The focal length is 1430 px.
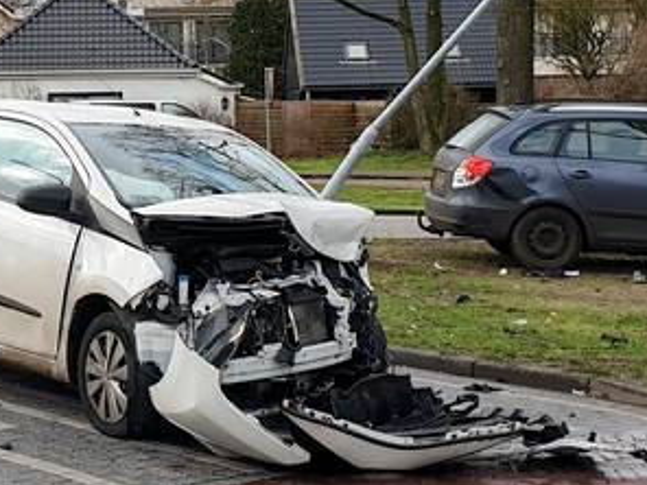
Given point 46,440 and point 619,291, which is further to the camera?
point 619,291

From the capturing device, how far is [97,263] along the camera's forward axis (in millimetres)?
7296

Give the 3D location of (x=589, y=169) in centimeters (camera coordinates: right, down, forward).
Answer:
(266, -74, 1464)

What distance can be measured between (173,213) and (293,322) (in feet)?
2.66

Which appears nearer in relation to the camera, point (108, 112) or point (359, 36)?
point (108, 112)

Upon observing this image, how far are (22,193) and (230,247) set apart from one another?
1.29m

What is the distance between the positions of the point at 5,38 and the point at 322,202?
4072 cm

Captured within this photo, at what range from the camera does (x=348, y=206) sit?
7684 millimetres

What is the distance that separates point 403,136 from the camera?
138 feet

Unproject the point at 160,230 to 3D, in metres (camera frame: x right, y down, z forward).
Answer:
(-0.80, -0.06, 7.05)

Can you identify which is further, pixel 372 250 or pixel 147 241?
pixel 372 250

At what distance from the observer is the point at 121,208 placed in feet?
23.9

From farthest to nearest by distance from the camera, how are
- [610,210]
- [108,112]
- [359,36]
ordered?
1. [359,36]
2. [610,210]
3. [108,112]

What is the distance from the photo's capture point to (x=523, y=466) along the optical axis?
7127 millimetres

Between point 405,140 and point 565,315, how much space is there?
3061 cm

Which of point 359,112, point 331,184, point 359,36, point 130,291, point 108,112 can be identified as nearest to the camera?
point 130,291

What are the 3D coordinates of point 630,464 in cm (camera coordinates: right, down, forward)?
(152, 110, 724)

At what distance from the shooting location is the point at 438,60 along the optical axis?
13551 millimetres

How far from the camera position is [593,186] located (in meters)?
14.6

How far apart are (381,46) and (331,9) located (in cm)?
286

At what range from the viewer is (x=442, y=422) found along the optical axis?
7044 millimetres

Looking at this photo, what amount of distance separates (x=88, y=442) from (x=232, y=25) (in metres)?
64.4

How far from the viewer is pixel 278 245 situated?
7.27 m
